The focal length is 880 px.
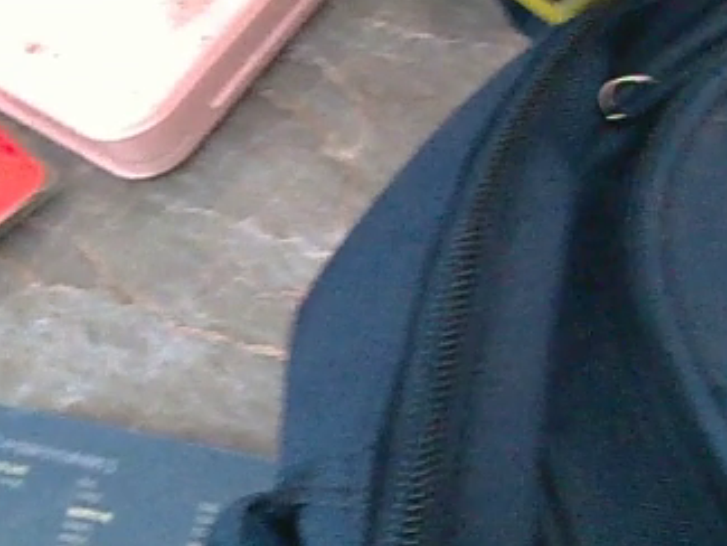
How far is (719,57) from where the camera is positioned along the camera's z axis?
7.22 inches

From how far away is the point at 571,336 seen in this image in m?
0.173

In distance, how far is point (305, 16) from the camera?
302 millimetres

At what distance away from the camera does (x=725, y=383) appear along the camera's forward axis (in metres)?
0.156

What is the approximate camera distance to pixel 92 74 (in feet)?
0.894

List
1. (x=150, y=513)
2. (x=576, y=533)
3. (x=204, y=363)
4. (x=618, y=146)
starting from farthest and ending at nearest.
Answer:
(x=204, y=363) → (x=150, y=513) → (x=618, y=146) → (x=576, y=533)

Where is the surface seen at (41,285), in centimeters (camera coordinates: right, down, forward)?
(-9.7, 0.4, 27.9)

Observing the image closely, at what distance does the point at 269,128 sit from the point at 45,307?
0.290 ft

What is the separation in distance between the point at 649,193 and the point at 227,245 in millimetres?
144

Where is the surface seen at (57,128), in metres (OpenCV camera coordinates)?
(-0.094, -0.045, 0.285)

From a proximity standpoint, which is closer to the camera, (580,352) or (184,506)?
(580,352)

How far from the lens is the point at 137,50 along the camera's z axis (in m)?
0.274

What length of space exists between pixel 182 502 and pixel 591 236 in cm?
12.8

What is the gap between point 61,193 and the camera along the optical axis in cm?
29.2

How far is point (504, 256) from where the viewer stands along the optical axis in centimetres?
14.5

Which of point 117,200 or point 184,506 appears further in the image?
point 117,200

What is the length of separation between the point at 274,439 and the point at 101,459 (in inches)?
1.76

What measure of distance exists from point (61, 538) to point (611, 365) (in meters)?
0.148

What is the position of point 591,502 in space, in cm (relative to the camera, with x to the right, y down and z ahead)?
(4.3, 4.3, 16.0)

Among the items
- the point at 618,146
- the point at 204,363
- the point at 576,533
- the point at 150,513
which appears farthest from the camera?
the point at 204,363

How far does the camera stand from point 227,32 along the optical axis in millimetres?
276

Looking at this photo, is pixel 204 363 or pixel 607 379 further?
pixel 204 363
